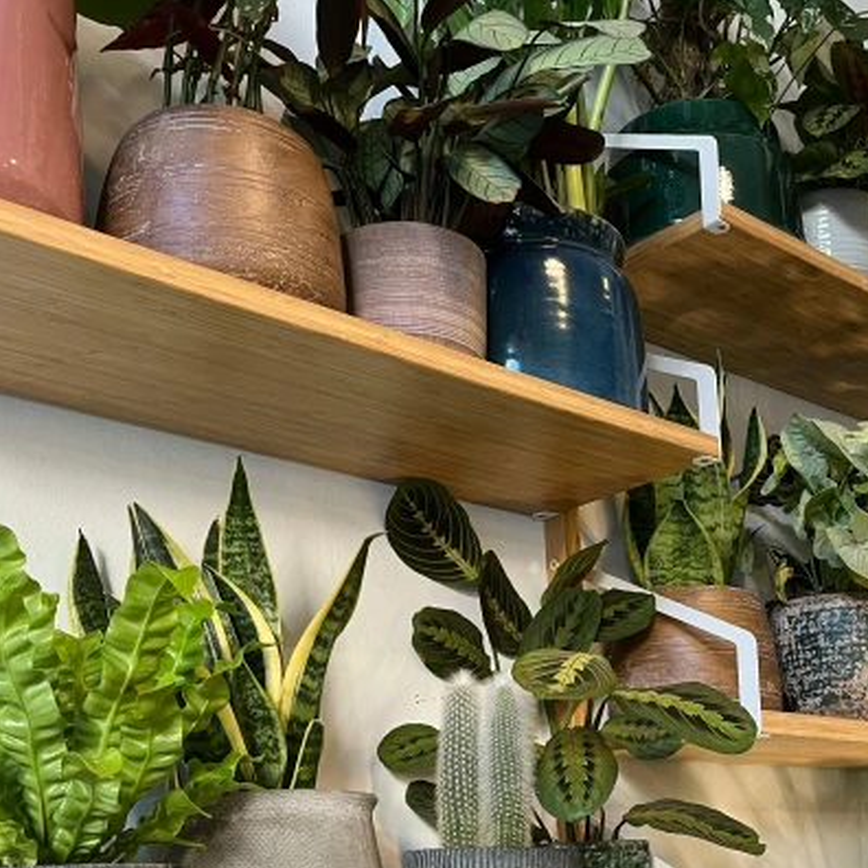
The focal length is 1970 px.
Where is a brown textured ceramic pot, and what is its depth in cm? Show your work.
Location: (229, 198)
Edge pixels: (119, 147), (340, 253)
Size in the image = sqrt((340 - 119)^2 + (253 - 147)^2) = 245 px
Physical size ≈ 17.6 cm
Distance from the camera = focal length * physical size / size in the image = 1970 * 17.6 / 245 = 141.5 cm
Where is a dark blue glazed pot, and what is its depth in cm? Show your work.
Location: (566, 305)
Edge pixels: (516, 209), (632, 408)
Size in the image = sqrt((632 - 516)^2 + (408 - 209)^2) = 230 px
Physical size ≈ 19.3 cm
Distance from the camera = focal length * physical size / size in the image = 1970 * 19.3 / 230 = 165.3 cm
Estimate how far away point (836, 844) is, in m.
2.198
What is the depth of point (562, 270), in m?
1.645
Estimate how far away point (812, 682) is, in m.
1.925
